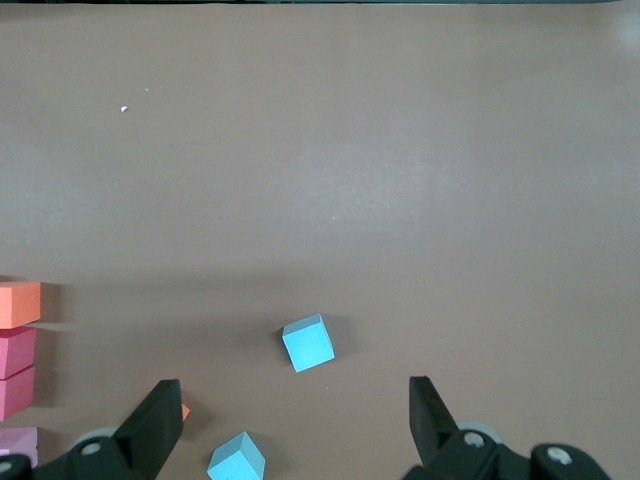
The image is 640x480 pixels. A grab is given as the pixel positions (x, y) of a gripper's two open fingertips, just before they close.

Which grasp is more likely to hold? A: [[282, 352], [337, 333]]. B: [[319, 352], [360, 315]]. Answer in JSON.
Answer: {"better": "A", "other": "finger_hits_object"}

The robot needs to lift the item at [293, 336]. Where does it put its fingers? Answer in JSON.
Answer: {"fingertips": [[283, 349], [333, 330]]}

